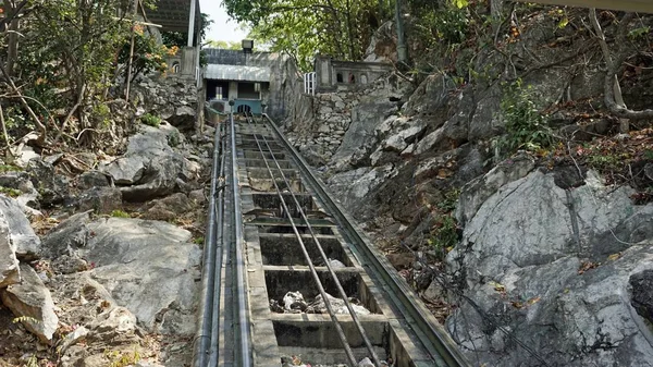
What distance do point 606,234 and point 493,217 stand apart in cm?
131

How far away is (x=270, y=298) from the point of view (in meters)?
6.61

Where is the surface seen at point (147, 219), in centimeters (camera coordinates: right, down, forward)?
(-281, 56, 848)

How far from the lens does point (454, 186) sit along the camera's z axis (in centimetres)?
827

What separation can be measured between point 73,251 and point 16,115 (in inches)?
172

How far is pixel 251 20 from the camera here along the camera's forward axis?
23.2m

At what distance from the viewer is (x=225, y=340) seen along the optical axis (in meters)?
5.02

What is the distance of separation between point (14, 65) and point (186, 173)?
400 centimetres

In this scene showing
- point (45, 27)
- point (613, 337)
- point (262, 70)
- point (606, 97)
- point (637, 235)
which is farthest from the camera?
point (262, 70)

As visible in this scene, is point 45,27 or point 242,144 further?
point 242,144

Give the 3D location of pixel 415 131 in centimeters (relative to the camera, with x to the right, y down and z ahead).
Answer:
(178, -105, 1084)

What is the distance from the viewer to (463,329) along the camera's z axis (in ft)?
17.9

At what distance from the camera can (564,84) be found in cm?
838

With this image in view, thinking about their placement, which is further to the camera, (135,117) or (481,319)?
(135,117)

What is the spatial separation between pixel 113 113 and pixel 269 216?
579 cm

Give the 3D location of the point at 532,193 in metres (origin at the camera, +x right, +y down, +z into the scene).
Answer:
(2.34, 0.11, 6.12)

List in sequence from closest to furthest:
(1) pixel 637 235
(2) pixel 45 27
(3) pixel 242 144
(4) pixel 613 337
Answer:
(4) pixel 613 337 → (1) pixel 637 235 → (2) pixel 45 27 → (3) pixel 242 144

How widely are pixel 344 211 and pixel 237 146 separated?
22.3 feet

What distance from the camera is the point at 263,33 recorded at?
91.5ft

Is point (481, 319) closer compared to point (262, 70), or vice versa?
point (481, 319)

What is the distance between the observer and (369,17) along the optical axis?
946 inches

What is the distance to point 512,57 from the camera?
954cm

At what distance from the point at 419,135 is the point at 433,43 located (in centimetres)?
612
